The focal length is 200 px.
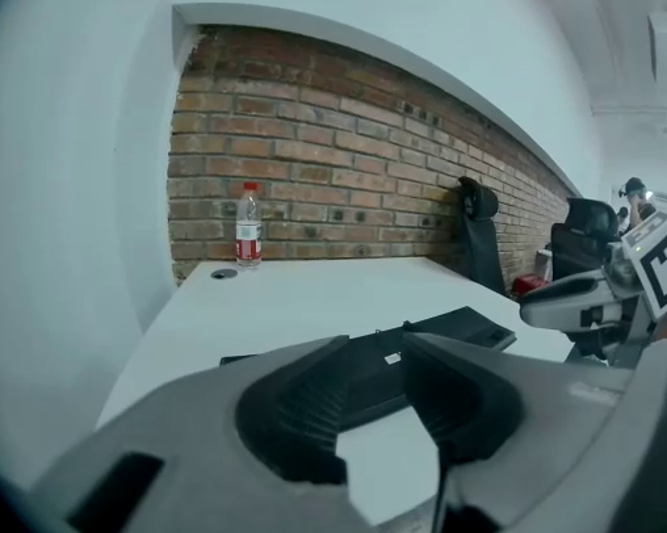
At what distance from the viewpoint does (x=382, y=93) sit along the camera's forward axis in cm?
49.8

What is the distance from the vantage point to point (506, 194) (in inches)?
32.40

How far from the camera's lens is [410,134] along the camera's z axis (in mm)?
574

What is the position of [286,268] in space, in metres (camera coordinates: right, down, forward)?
(-0.132, 0.007, 0.566)

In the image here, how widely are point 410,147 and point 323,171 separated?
0.333 m

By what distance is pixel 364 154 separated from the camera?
1.852 feet

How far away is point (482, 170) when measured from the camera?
2.348ft

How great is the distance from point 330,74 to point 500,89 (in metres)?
0.691

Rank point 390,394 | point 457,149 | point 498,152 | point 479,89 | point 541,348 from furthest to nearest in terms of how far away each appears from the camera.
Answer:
1. point 498,152
2. point 457,149
3. point 479,89
4. point 541,348
5. point 390,394

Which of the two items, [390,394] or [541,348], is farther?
[541,348]

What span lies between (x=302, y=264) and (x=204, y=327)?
339 millimetres

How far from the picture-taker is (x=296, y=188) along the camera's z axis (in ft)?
1.817

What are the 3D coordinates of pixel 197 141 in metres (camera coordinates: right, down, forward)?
(-0.382, -0.321, 0.436)

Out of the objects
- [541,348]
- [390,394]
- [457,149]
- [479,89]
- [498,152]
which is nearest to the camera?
[390,394]

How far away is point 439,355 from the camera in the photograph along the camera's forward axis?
6.5 cm

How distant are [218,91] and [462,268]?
3.934 feet

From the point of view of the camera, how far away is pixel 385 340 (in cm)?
28.2

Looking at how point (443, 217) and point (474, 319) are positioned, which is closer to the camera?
point (474, 319)

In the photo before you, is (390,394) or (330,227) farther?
(330,227)

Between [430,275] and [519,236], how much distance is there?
106.2 centimetres

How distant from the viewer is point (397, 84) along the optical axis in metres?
0.492

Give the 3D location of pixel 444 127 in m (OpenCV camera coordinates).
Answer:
(0.427, -0.551, 0.593)

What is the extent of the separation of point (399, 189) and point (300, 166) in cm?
35.1
